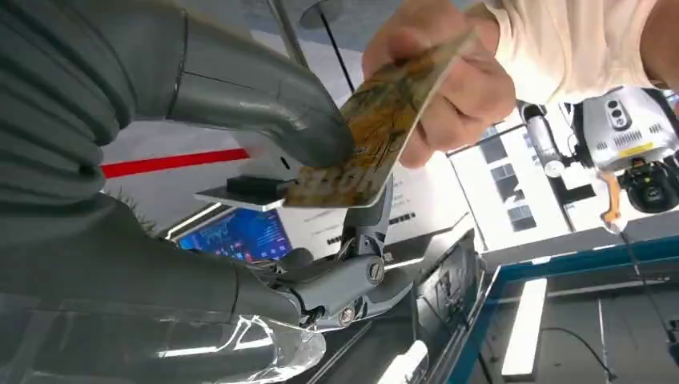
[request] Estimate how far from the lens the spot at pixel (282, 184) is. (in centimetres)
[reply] About 107.0 centimetres
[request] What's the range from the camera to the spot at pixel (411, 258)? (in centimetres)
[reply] About 536.2 centimetres
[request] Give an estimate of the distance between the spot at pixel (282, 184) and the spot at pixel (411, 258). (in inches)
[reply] About 181.0 inches
